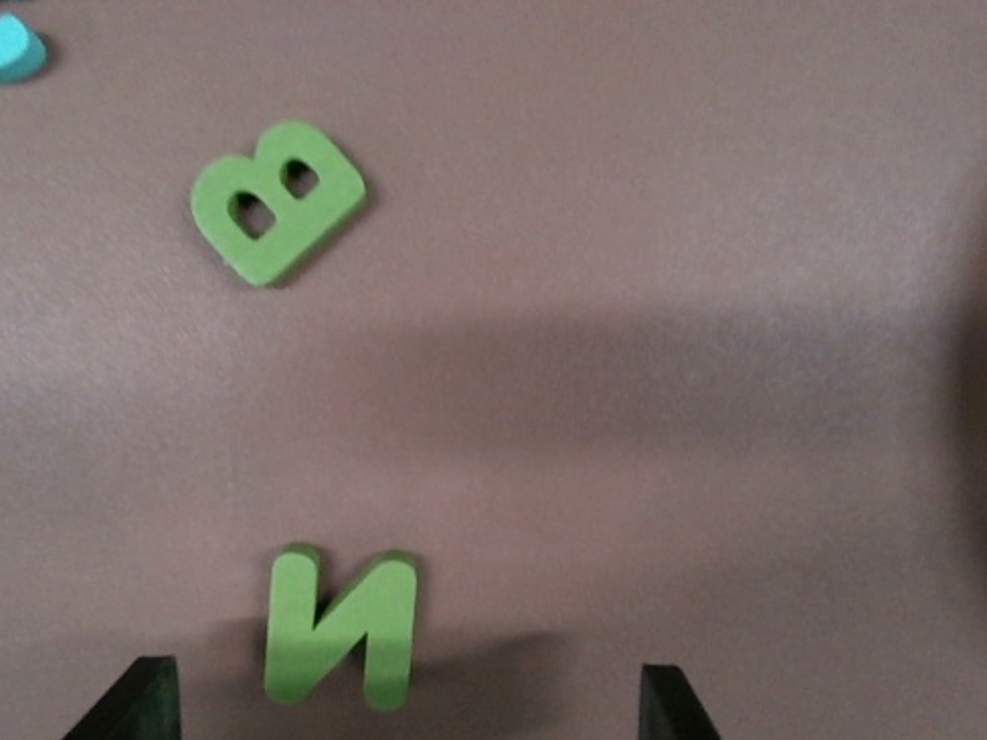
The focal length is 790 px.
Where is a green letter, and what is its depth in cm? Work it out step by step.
Pixel: (375, 609)
Edges: (267, 622), (413, 632)
Size in pixels = √((413 - 267)² + (632 - 622)²) = 146 px
Real size ≈ 3.0 cm
Distance from the camera = focal length × real size / size in pixels = 790 × 3.0 / 146 = 16.2 cm
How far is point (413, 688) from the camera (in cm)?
17.1
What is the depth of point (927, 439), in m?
0.172
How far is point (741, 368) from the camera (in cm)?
16.9
